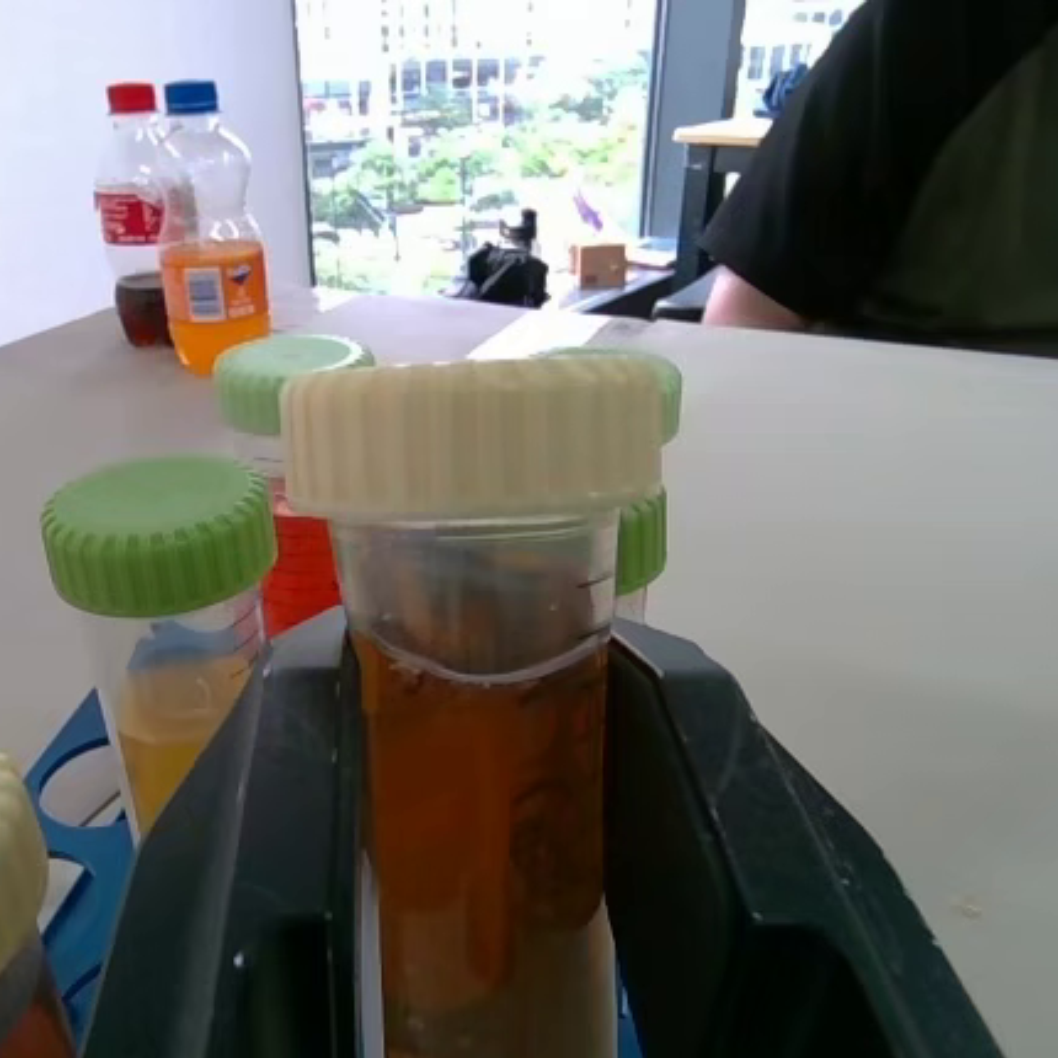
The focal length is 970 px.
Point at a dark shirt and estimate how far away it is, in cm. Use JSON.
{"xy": [963, 183], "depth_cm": 74.8}
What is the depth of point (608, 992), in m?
0.096
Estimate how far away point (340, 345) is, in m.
0.221
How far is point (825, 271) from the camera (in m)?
0.797
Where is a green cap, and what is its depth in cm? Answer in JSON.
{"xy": [148, 540], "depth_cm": 14.2}
